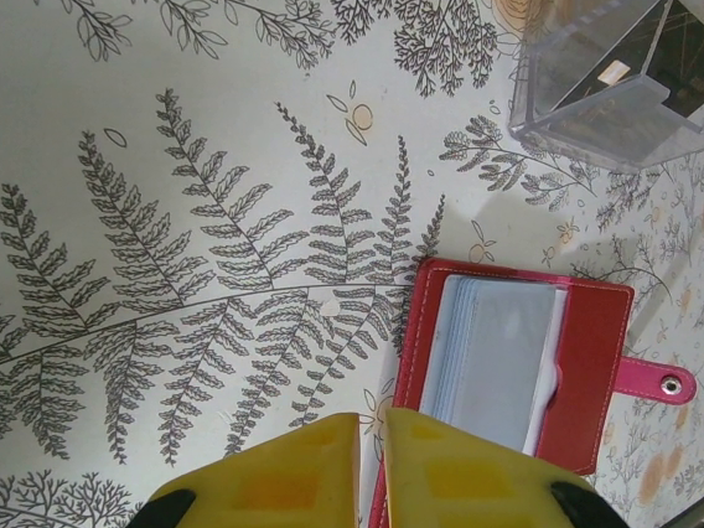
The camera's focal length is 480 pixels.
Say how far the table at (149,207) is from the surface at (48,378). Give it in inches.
1.7
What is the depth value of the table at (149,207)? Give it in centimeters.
11.3
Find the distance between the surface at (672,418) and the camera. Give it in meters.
0.358
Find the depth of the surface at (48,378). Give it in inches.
4.2
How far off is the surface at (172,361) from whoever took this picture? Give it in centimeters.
12.3
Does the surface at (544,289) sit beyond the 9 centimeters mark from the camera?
Yes
